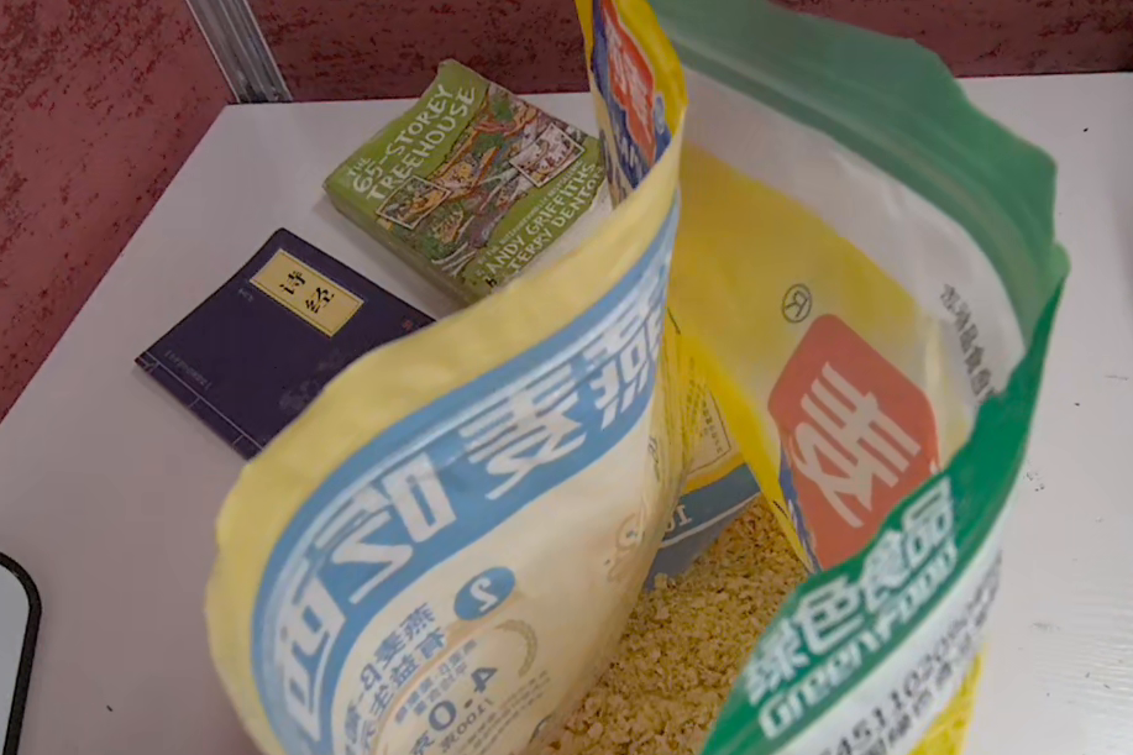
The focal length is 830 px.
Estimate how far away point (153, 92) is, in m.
0.672
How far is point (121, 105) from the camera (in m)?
0.640
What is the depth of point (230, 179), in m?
0.653
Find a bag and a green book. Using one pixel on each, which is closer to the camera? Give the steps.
Bag: at (388, 624), depth ≈ 12.4 cm
Green book: at (478, 177), depth ≈ 55.1 cm
Depths: 12.4 < 55.1
Answer: bag
